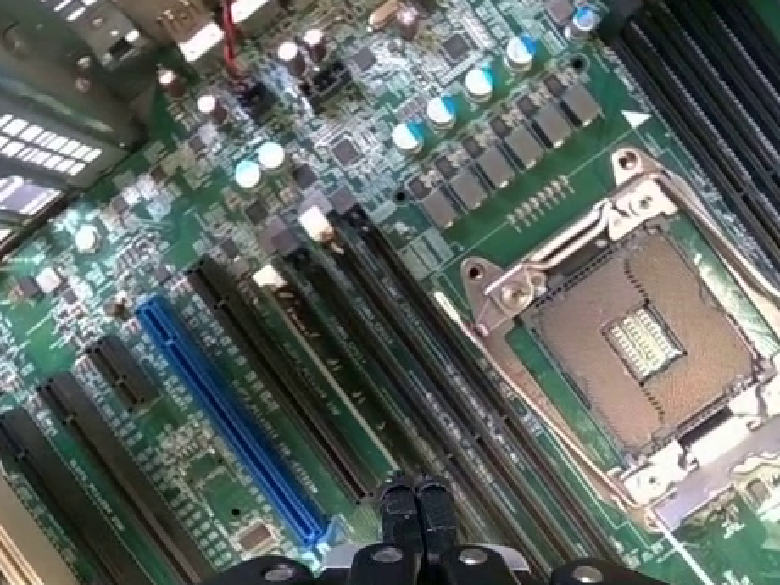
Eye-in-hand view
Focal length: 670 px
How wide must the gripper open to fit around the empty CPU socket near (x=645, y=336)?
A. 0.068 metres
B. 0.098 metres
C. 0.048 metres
C. 0.048 metres
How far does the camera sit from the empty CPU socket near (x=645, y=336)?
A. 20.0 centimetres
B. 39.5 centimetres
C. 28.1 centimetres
A. 20.0 centimetres
